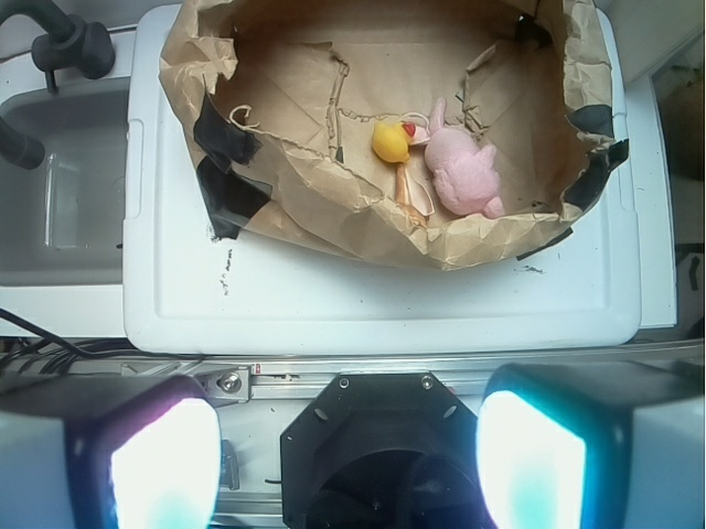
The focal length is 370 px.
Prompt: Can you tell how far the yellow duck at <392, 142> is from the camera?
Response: 25.8 centimetres.

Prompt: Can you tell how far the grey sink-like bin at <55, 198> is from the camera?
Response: 30.2 centimetres.

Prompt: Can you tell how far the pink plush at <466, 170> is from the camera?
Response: 24.7 centimetres.

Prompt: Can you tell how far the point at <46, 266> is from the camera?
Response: 29.6 centimetres.

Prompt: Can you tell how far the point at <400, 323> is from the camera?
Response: 27.5 centimetres.

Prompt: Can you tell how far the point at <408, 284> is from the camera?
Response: 27.7 centimetres.

